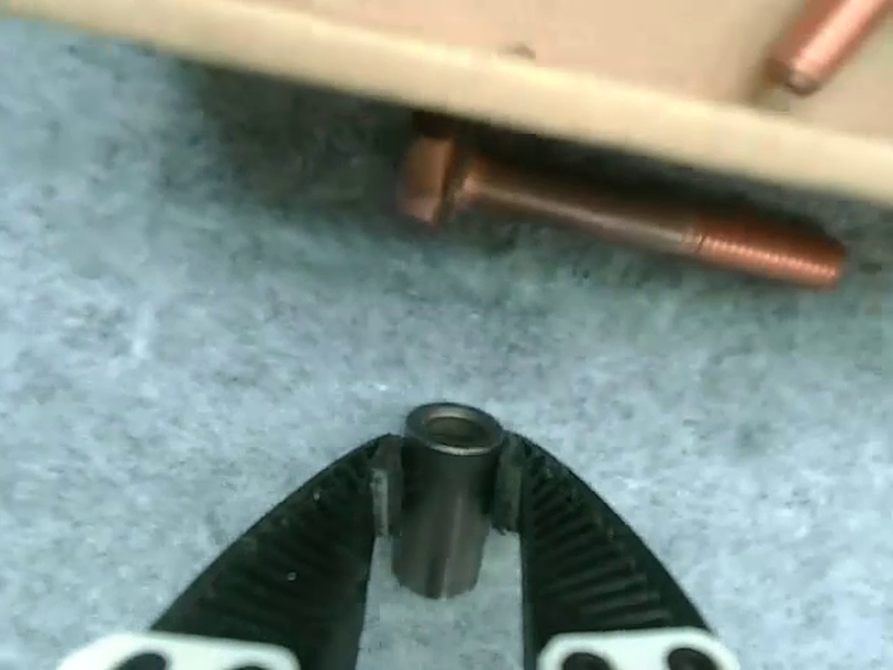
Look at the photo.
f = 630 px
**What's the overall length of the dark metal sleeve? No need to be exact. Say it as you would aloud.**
four centimetres

